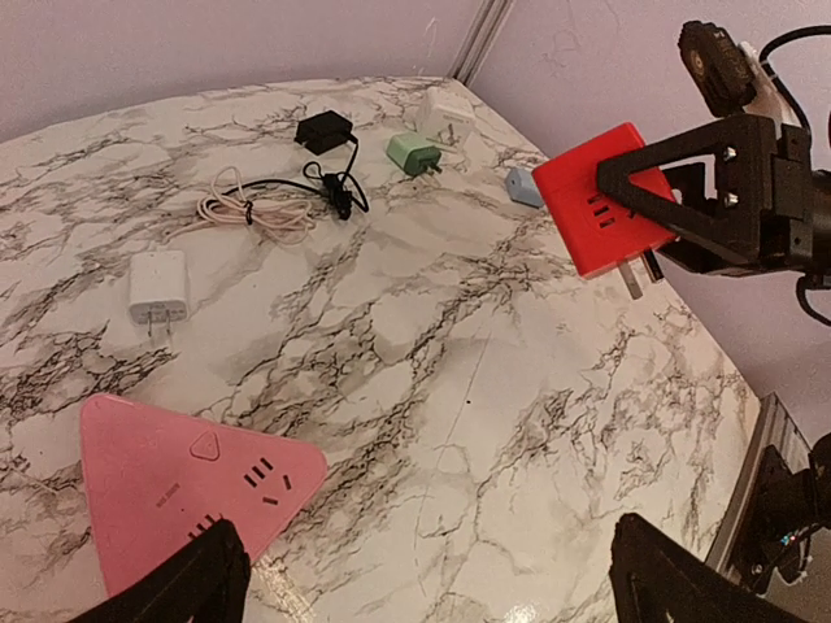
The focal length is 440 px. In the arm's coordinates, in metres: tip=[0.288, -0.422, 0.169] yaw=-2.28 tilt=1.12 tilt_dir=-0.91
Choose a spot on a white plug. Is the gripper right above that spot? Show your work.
White plug: at (160, 271)
Spot straight below the gripper: (322, 577)
Error right in the picture ≈ -0.134 m
Error up in the picture ≈ 0.164 m
Picture right, in the arm's axes = (cos(yaw), sin(yaw)) = (cos(-2.28), sin(-2.28)) = (-0.651, -0.759)
Picture up, in the arm's axes = (-sin(yaw), cos(yaw)) = (0.759, -0.651)
Move = error right · picture right + error up · picture up = -0.134 · (-0.651, -0.759) + 0.164 · (0.759, -0.651) = (0.212, -0.005) m
Target = tip + move = (0.288, -0.422) + (0.212, -0.005) = (0.500, -0.427) m
Distance to move = √(0.212² + (-0.005)²) = 0.212 m
Lined up (within 0.02 m)? 0.212 ≥ 0.02, so no
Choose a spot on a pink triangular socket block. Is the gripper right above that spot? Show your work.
Pink triangular socket block: at (165, 473)
Spot straight below the gripper: (322, 577)
Error right in the picture ≈ -0.087 m
Error up in the picture ≈ 0.036 m
Picture right, in the arm's axes = (cos(yaw), sin(yaw)) = (cos(-2.28), sin(-2.28)) = (-0.651, -0.759)
Picture up, in the arm's axes = (-sin(yaw), cos(yaw)) = (0.759, -0.651)
Move = error right · picture right + error up · picture up = -0.087 · (-0.651, -0.759) + 0.036 · (0.759, -0.651) = (0.084, 0.043) m
Target = tip + move = (0.288, -0.422) + (0.084, 0.043) = (0.372, -0.379) m
Distance to move = √(0.084² + 0.043²) = 0.094 m
Lined up (within 0.02 m)? 0.094 ≥ 0.02, so no
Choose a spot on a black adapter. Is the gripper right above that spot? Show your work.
Black adapter: at (321, 133)
Spot straight below the gripper: (322, 577)
Error right in the picture ≈ -0.058 m
Error up in the picture ≈ 0.375 m
Picture right, in the arm's axes = (cos(yaw), sin(yaw)) = (cos(-2.28), sin(-2.28)) = (-0.651, -0.759)
Picture up, in the arm's axes = (-sin(yaw), cos(yaw)) = (0.759, -0.651)
Move = error right · picture right + error up · picture up = -0.058 · (-0.651, -0.759) + 0.375 · (0.759, -0.651) = (0.322, -0.200) m
Target = tip + move = (0.288, -0.422) + (0.322, -0.200) = (0.610, -0.622) m
Distance to move = √(0.322² + (-0.200)²) = 0.379 m
Lined up (within 0.02 m)? 0.379 ≥ 0.02, so no
